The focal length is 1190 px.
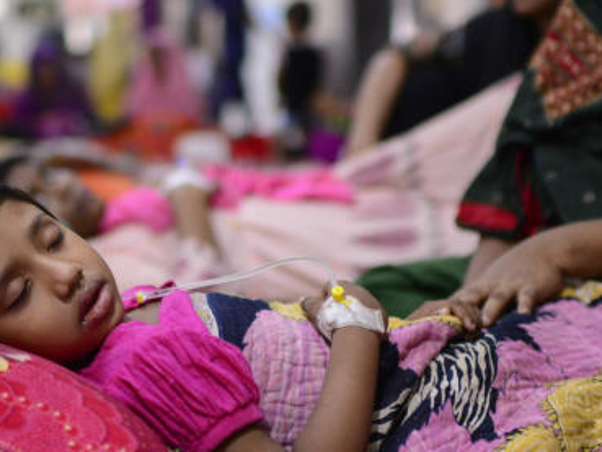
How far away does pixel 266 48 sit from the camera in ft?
37.3

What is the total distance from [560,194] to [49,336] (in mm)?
981

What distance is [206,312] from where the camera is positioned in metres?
1.52

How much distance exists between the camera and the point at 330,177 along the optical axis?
354 cm

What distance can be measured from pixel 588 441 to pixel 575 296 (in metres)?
0.31

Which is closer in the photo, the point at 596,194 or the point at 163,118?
the point at 596,194

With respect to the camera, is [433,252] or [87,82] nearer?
[433,252]

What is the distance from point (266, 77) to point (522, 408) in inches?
400

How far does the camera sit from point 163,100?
30.2ft

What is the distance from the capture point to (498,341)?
1.63 metres

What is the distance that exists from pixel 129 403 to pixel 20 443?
19cm

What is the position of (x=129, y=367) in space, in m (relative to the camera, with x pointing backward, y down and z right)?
(-1.41, 0.17, -0.20)

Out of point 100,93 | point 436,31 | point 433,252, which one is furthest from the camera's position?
point 100,93

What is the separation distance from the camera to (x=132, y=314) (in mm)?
1552

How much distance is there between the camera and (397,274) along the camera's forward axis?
207 centimetres

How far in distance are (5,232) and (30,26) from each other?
2600 centimetres

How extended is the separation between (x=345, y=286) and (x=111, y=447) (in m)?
0.40

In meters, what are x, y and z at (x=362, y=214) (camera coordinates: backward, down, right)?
(-3.18, -0.03, 0.16)

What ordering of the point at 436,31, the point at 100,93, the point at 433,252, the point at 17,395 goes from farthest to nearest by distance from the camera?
1. the point at 100,93
2. the point at 436,31
3. the point at 433,252
4. the point at 17,395

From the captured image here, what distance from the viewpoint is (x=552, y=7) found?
3.15 metres

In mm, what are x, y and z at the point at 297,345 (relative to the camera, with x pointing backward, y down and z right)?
(-1485, 147, -5)

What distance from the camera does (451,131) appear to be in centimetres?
327

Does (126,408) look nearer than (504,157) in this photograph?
Yes
